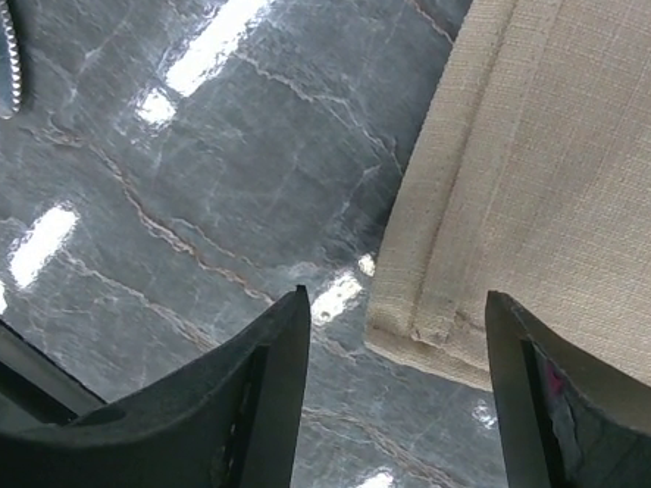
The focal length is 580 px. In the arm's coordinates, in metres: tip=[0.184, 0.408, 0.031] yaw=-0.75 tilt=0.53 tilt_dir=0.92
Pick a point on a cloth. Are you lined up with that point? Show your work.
Cloth: pixel (644, 160)
Going straight down, the gripper lands at: (400, 277)
Gap right in the image ≈ 0.063 m
Gap up in the image ≈ 0.035 m
Image right, in the arm's axes = (cos(yaw), sin(yaw)) = (cos(-0.75), sin(-0.75)) = (0.732, -0.682)
Image up, in the arm's axes = (-sin(yaw), cos(yaw)) = (0.682, 0.732)
Move = gap right * image right + gap up * image up = 0.063 * (0.732, -0.682) + 0.035 * (0.682, 0.732) = (0.070, -0.017) m
New position = tip + move = (0.184, 0.408) + (0.070, -0.017) = (0.254, 0.391) m
Length of the move = sqrt(0.070^2 + (-0.017)^2) = 0.072 m
Lined up (within 0.02 m)? 0.072 >= 0.02, so no
